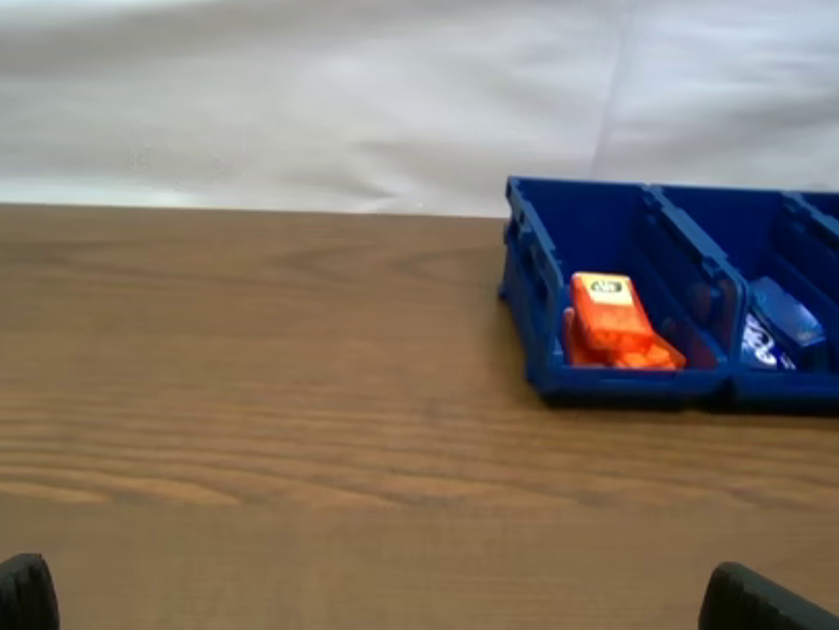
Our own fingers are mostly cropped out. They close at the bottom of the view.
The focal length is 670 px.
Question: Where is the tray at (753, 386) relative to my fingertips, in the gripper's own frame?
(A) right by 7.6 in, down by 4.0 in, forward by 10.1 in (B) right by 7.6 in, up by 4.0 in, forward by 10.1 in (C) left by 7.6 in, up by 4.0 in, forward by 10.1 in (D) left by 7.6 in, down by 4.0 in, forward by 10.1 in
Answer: A

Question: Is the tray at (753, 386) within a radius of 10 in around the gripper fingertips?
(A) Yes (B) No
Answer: B

